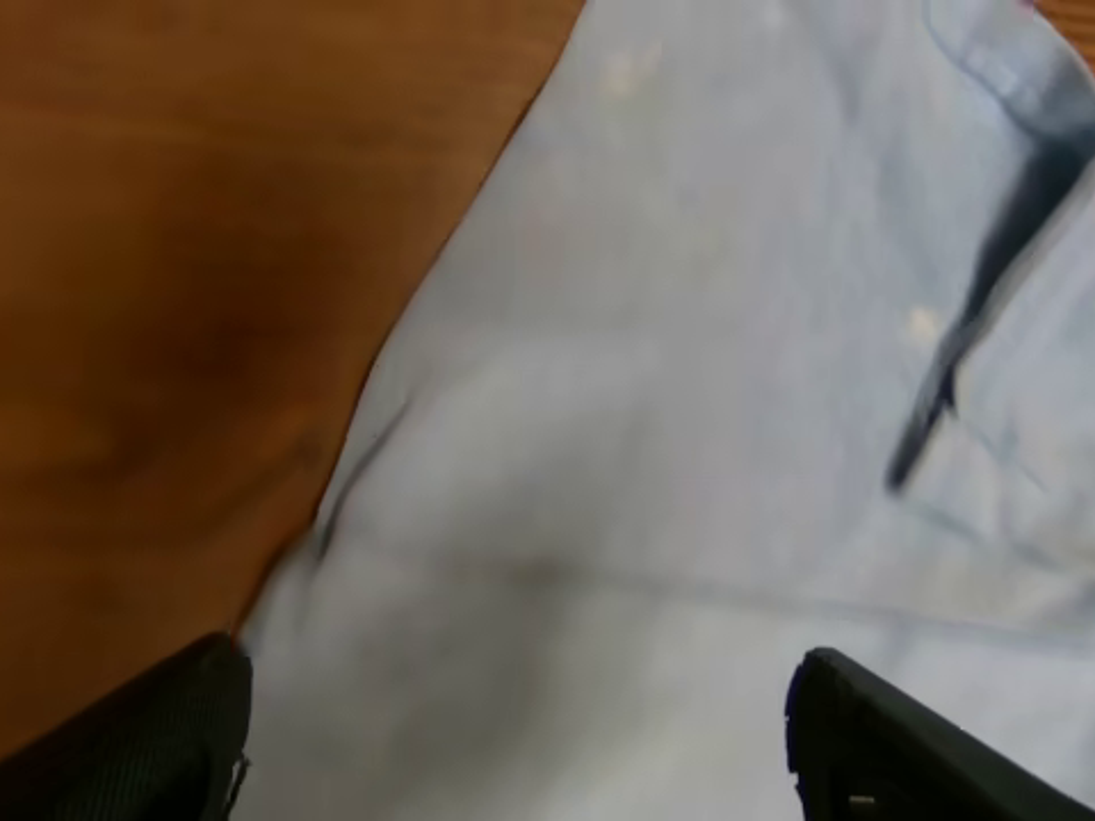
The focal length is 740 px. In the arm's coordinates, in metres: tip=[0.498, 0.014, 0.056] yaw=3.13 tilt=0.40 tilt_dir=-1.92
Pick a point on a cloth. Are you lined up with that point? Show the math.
Cloth: at (751, 411)
Where the gripper would land: (478, 548)
Error right in the image ≈ 0.060 m
Error up in the image ≈ 0.030 m
Image right, in the arm's axes = (cos(yaw), sin(yaw)) = (cos(3.13), sin(3.13)) = (-1.000, 0.012)
Image up, in the arm's axes = (-sin(yaw), cos(yaw)) = (-0.012, -1.000)
Move = error right · image right + error up · image up = 0.060 · (-1.000, 0.012) + 0.030 · (-0.012, -1.000) = (-0.060, -0.029) m
Target = tip + move = (0.498, 0.014) + (-0.060, -0.029) = (0.438, -0.015) m
Distance to move = √((-0.060)² + (-0.029)²) = 0.067 m
Lined up (within 0.02 m)? 0.067 ≥ 0.02, so no
